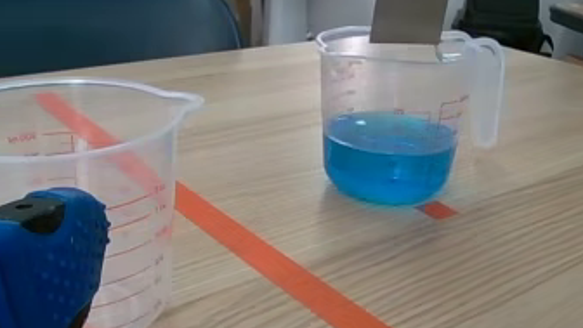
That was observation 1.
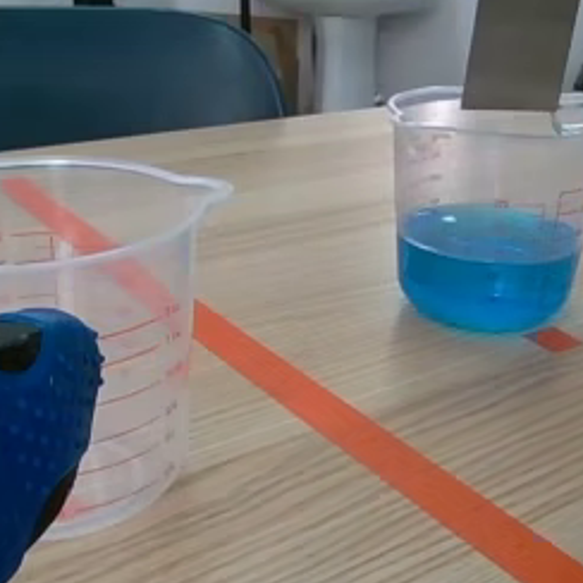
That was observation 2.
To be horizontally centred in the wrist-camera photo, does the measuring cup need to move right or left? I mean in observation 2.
left

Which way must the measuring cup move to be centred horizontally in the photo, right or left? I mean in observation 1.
left

